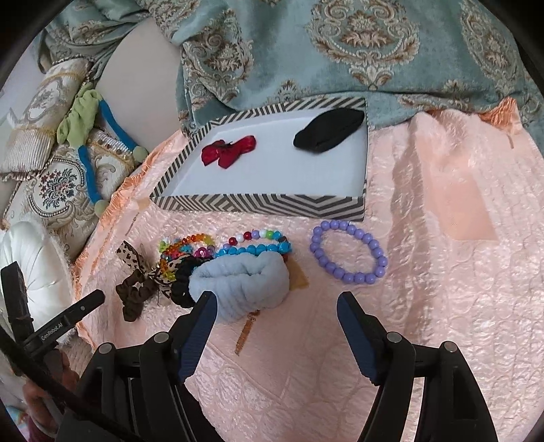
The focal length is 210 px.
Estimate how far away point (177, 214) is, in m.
0.315
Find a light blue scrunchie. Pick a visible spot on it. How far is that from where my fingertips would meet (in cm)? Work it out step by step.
Where the fingertips would meet: at (275, 299), depth ≈ 12.9 cm
Light blue scrunchie: at (246, 283), depth ≈ 15.2 cm
Forward = object depth - fingertip depth = 15.2 - 12.9 = 2.3 cm
Right of the fingertips ≈ -2.1 cm
Down from the fingertips ≈ -0.6 cm
Straight-line distance = √(forward² + right² + down²) = √(2.3² + (-2.1)² + (-0.6)²) = 3.2 cm
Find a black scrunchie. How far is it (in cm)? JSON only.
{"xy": [180, 296], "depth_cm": 16.6}
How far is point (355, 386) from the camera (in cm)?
11.4
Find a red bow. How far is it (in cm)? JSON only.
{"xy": [227, 152], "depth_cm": 32.6}
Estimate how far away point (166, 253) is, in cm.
23.7
